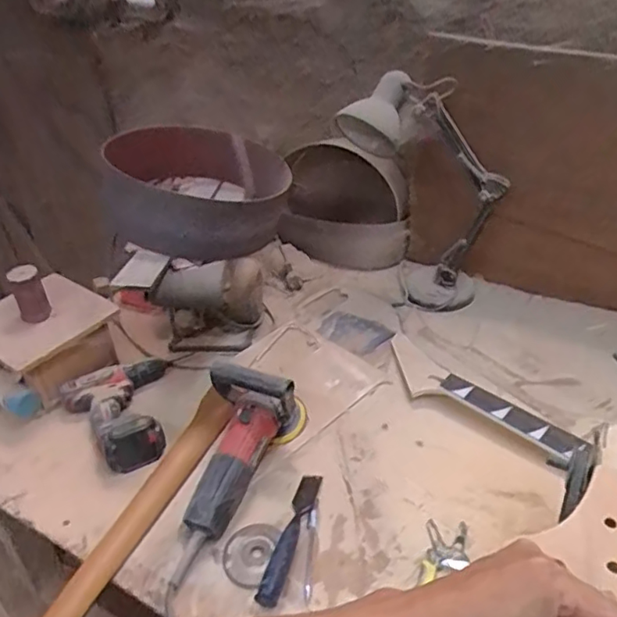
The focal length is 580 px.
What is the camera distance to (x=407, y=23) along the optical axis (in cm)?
109.1

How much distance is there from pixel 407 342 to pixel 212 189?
468 mm

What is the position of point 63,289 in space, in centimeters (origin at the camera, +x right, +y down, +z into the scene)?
(-45.2, -3.5, 106.3)

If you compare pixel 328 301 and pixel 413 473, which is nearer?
pixel 413 473

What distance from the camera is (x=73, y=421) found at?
965 millimetres

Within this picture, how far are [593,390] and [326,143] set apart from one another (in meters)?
0.752

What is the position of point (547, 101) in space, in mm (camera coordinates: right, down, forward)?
(375, -324, 904)

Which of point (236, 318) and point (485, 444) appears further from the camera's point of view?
point (236, 318)

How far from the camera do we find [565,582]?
13.69 inches

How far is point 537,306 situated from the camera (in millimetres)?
1158

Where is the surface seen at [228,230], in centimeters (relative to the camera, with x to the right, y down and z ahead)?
(-11.6, -11.4, 83.4)

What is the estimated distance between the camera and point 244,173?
1048 millimetres

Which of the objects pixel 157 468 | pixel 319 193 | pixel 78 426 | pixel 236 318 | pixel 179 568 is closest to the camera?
pixel 179 568

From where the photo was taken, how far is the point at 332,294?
1.233 metres

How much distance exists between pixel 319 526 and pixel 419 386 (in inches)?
11.80

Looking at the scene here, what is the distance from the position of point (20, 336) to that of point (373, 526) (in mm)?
650

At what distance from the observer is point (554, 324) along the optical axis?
110.3cm

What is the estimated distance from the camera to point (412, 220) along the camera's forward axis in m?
1.230

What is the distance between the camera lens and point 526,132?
944 millimetres

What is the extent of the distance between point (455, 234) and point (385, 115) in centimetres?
31.2

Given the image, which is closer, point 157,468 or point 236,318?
point 157,468

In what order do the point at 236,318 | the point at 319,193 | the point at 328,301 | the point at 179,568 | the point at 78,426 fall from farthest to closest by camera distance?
1. the point at 319,193
2. the point at 328,301
3. the point at 236,318
4. the point at 78,426
5. the point at 179,568

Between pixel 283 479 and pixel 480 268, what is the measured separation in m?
0.619
